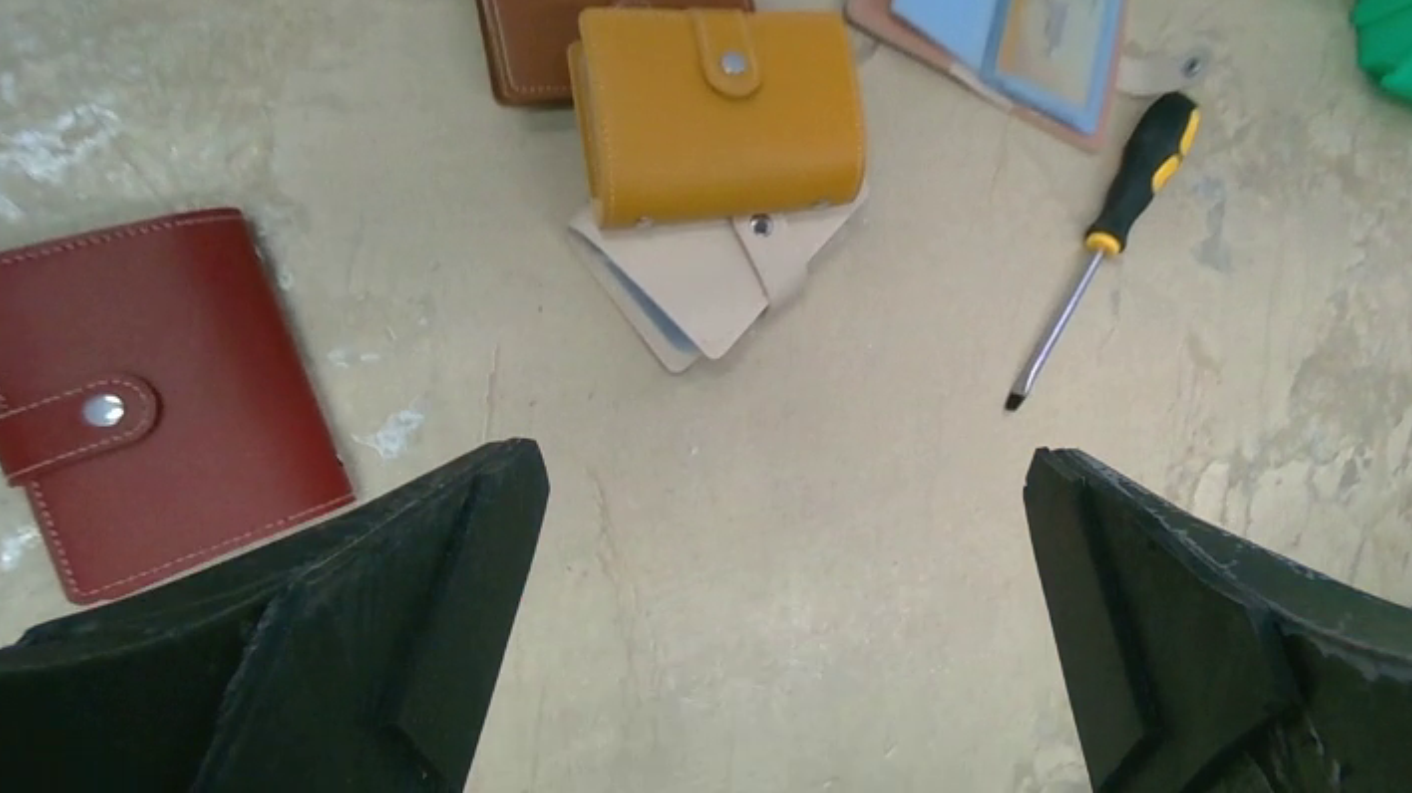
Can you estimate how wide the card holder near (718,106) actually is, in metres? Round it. 0.11 metres
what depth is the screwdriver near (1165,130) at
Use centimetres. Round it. 45 centimetres
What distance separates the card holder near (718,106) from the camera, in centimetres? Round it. 31 centimetres
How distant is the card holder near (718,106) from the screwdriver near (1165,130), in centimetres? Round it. 25 centimetres
